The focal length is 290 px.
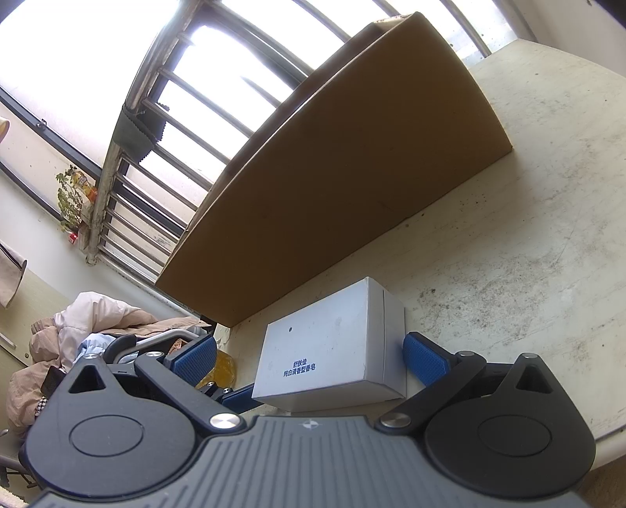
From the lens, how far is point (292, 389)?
135 millimetres

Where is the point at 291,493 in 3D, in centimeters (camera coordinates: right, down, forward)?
(-0.3, 3.7, 3.7)

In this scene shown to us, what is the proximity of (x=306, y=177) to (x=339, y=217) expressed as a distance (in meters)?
0.044

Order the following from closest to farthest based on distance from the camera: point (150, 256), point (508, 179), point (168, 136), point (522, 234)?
1. point (522, 234)
2. point (508, 179)
3. point (168, 136)
4. point (150, 256)

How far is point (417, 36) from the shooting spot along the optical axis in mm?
123

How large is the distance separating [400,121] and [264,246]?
0.157 metres

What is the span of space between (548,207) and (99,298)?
0.866 metres

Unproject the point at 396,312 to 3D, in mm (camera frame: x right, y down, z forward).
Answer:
(47, 24, 152)

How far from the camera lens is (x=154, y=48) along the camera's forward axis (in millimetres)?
511

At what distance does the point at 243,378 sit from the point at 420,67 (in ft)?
1.015

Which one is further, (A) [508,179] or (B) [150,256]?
(B) [150,256]

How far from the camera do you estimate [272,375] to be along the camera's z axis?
15.3 cm

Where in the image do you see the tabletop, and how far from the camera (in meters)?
(527, 242), 0.127 meters

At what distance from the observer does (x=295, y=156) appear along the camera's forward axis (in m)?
0.195

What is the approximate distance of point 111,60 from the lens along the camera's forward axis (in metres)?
0.625

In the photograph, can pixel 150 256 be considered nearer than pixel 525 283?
No

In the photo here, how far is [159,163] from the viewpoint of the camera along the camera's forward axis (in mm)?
845

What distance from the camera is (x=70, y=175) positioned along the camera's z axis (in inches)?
38.37
